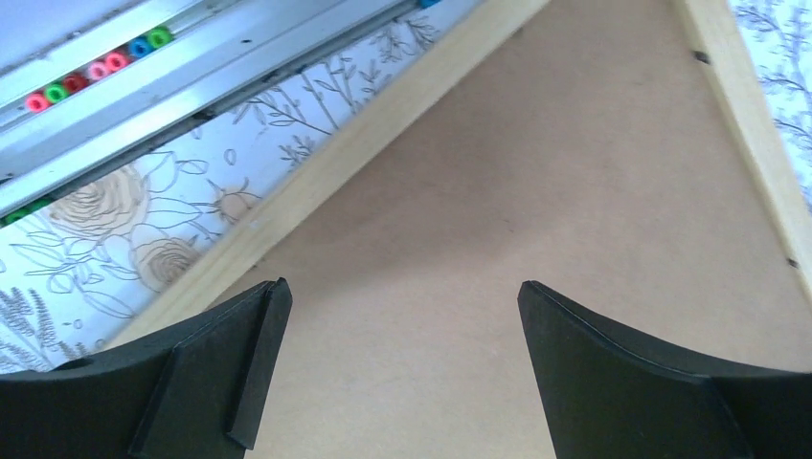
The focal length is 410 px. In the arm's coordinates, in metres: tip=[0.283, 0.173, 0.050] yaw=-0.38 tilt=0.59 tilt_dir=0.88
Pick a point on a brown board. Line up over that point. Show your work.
Brown board: at (565, 181)
Going straight down, the gripper lands at: (386, 250)
Offset right in the image ≈ 0.084 m
Offset up in the image ≈ 0.028 m
Image right, in the arm's axes = (cos(yaw), sin(yaw)) = (cos(-0.38), sin(-0.38)) = (0.929, -0.371)
Image up, in the arm's axes = (-sin(yaw), cos(yaw)) = (0.371, 0.929)
Move = offset right × image right + offset up × image up = 0.084 × (0.929, -0.371) + 0.028 × (0.371, 0.929) = (0.088, -0.005) m
New position = tip + move = (0.283, 0.173) + (0.088, -0.005) = (0.371, 0.168) m
Distance to move = √(0.088² + (-0.005)²) = 0.088 m
Lined up before the move (within 0.02 m)? 0.088 ≥ 0.02, so no
